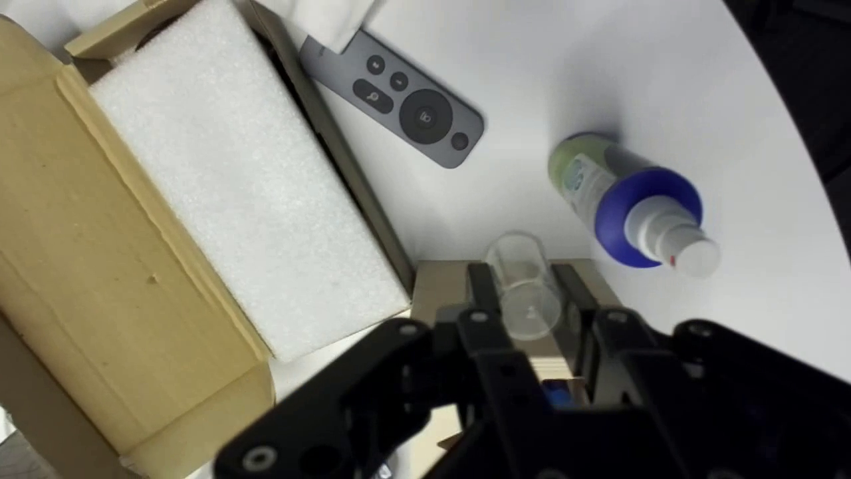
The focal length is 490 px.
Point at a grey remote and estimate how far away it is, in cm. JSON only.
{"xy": [367, 75], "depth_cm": 34.6}
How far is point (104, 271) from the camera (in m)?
0.331
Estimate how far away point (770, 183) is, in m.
0.370
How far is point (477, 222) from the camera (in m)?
0.386
